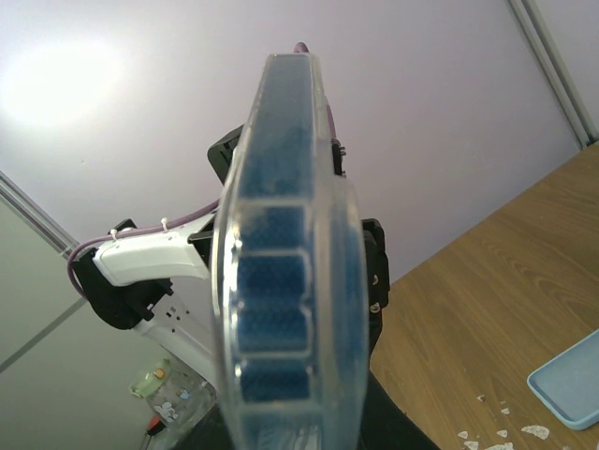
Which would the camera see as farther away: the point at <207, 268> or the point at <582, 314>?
the point at <582, 314>
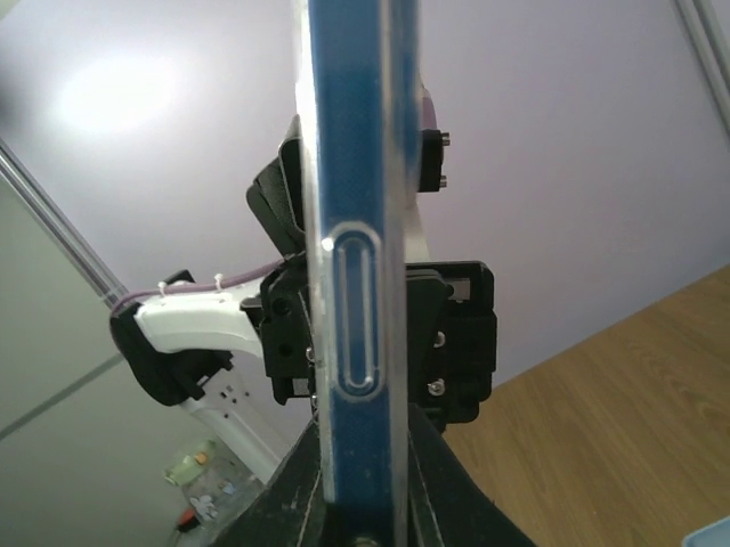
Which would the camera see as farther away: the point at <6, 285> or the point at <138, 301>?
the point at <6, 285>
